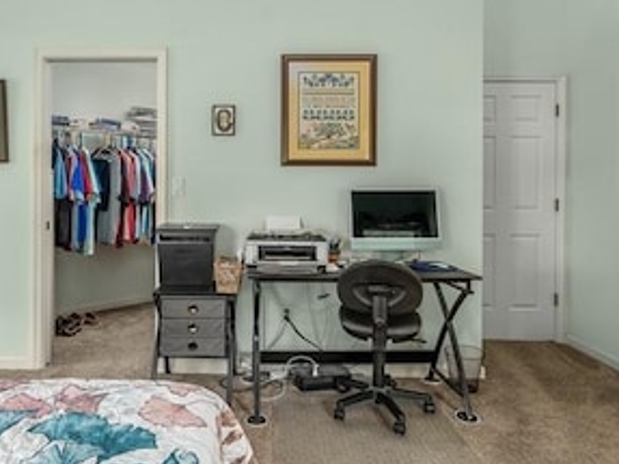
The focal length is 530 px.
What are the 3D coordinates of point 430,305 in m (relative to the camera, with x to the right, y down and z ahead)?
(0.74, 0.44, 3.53)

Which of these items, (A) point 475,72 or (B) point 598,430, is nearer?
(B) point 598,430

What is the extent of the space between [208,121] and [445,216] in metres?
1.62

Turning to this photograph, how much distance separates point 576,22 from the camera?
12.7ft

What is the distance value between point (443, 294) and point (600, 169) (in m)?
1.42

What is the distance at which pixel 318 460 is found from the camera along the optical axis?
2.42 meters

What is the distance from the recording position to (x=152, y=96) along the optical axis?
501cm

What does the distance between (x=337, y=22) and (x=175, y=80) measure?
43.1 inches

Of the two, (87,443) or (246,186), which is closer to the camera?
(87,443)

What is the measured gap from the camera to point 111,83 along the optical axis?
188 inches

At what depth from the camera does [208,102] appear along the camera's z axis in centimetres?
328

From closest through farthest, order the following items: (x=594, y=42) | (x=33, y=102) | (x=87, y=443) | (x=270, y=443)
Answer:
1. (x=87, y=443)
2. (x=270, y=443)
3. (x=33, y=102)
4. (x=594, y=42)

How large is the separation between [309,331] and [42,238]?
182cm

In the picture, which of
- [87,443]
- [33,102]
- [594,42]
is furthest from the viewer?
[594,42]

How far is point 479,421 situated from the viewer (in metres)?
2.87

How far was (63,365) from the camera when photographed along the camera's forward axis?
3.39 m

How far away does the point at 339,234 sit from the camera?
343 cm

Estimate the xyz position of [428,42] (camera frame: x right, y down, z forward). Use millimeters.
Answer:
(726, -1220, 3355)

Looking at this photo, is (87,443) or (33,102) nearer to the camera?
(87,443)

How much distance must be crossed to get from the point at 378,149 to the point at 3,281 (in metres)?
2.54

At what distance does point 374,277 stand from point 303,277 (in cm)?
43

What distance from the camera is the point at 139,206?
4.58 metres

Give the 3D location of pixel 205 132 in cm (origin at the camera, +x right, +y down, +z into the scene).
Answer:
(-68, -65, 329)
